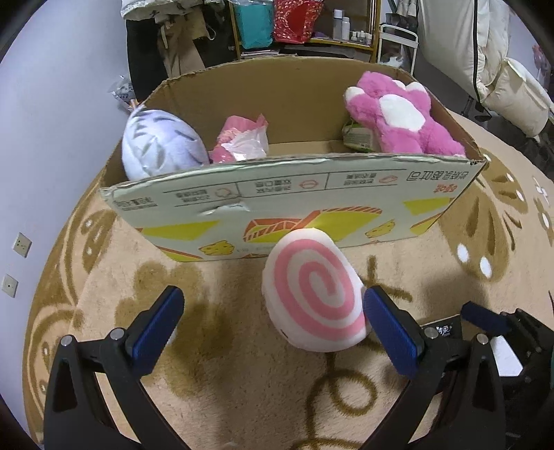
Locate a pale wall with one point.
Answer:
(52, 138)

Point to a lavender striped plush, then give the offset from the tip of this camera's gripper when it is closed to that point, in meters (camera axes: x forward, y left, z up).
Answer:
[162, 145], offset (-0.041, 0.054, 0.074)

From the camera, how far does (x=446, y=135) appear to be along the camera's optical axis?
0.342 feet

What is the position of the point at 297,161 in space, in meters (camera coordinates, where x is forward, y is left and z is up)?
(0.083, -0.009, 0.026)

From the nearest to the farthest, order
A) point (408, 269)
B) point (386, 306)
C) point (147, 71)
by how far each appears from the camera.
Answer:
point (386, 306), point (408, 269), point (147, 71)

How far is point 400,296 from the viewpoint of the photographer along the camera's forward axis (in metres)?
0.153

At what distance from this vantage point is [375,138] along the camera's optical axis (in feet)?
0.473

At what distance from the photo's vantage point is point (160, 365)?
0.129m

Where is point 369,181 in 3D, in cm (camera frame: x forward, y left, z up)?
(9.8, -4.8, 2.2)

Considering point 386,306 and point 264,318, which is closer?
point 386,306

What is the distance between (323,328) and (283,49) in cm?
118.1

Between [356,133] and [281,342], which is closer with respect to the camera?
[281,342]

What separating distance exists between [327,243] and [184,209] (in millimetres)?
87

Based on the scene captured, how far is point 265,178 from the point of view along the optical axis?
0.090m

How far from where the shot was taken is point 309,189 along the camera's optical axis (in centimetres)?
10.0

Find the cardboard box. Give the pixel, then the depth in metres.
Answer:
(294,204), 0.111 metres

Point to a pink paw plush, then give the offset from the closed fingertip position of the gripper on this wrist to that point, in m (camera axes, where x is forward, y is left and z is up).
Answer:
(398, 114), offset (-0.009, -0.091, 0.116)

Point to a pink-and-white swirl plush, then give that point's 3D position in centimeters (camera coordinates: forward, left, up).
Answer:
(313,290), at (11.4, -2.2, -3.6)

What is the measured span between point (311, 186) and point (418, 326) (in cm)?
8.0

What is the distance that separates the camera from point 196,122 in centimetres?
20.2

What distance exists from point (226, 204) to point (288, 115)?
0.154 metres

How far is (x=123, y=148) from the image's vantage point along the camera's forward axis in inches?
3.49
